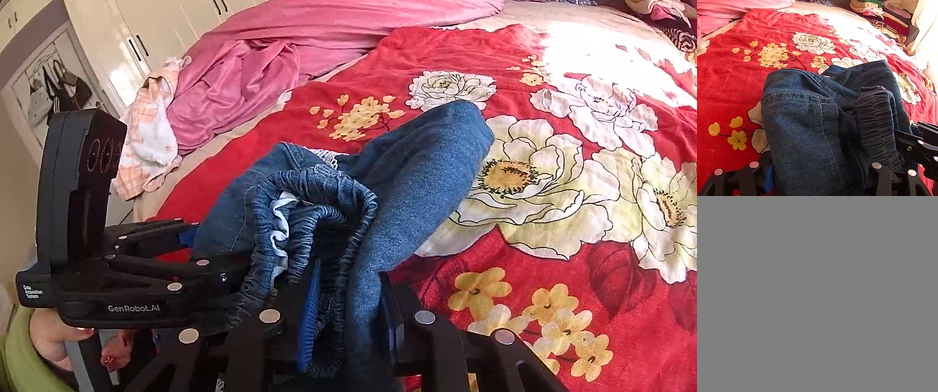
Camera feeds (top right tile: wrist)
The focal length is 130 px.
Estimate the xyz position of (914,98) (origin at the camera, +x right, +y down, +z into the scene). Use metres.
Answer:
(0.263, -0.005, 0.271)

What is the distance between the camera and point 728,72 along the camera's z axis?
183 millimetres

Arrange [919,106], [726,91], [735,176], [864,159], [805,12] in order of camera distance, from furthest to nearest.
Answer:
[805,12]
[919,106]
[726,91]
[864,159]
[735,176]

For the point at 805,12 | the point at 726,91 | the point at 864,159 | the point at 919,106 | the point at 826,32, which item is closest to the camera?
the point at 864,159

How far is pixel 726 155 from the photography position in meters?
0.10

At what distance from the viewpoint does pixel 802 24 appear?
431 mm

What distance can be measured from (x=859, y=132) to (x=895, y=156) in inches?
1.79

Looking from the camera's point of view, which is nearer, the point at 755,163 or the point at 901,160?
the point at 755,163

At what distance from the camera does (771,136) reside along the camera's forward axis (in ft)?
0.29

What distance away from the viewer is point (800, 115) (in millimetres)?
97

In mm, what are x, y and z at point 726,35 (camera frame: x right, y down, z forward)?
(-217, -159, 226)

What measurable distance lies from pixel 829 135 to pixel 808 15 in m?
0.60

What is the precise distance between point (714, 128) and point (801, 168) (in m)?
0.12

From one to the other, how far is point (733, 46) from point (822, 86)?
0.772 feet

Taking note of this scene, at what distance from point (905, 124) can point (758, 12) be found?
65.0 centimetres

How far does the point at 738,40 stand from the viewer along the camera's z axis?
0.23 metres

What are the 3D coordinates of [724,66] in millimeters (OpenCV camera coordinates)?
(-172, -64, 188)

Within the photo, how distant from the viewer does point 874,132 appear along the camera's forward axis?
9.9 centimetres

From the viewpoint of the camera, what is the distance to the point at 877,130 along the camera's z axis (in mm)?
98

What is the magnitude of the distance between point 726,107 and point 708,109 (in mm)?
31

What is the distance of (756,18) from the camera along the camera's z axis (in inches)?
16.77

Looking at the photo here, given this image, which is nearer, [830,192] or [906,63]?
[830,192]

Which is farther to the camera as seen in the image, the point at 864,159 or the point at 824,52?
the point at 824,52
